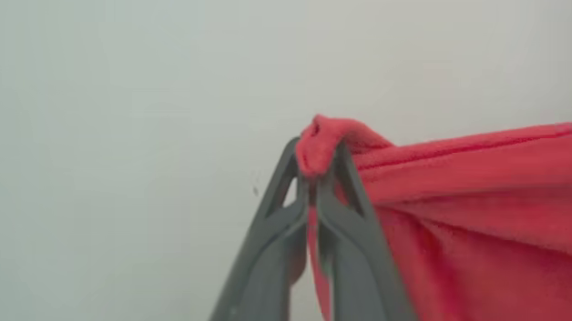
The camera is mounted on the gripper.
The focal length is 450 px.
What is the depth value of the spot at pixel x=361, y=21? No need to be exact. 14 inches
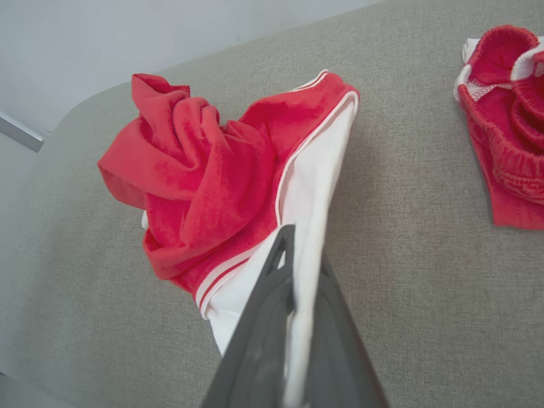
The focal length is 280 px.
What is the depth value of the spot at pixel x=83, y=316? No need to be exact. 11 inches
